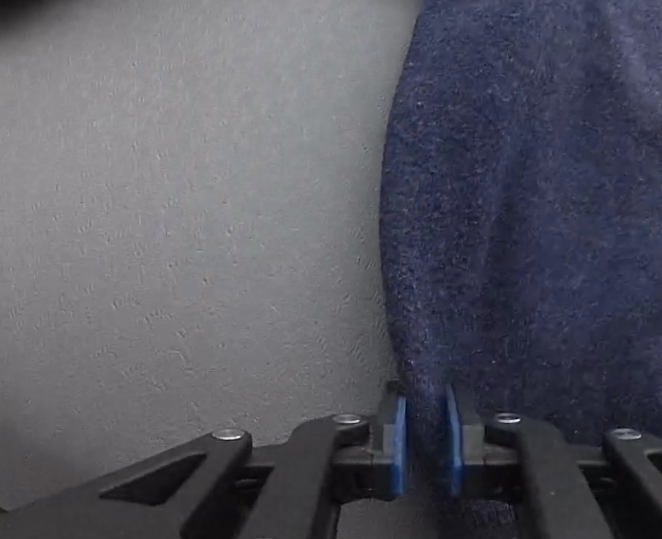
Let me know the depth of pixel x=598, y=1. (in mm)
229 millimeters

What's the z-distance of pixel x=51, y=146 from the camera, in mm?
212 millimeters

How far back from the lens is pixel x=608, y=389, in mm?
150 millimeters

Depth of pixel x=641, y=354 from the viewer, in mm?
152 millimeters

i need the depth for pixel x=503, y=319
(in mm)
163 millimeters

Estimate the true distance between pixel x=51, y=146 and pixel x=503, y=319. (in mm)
195 millimeters

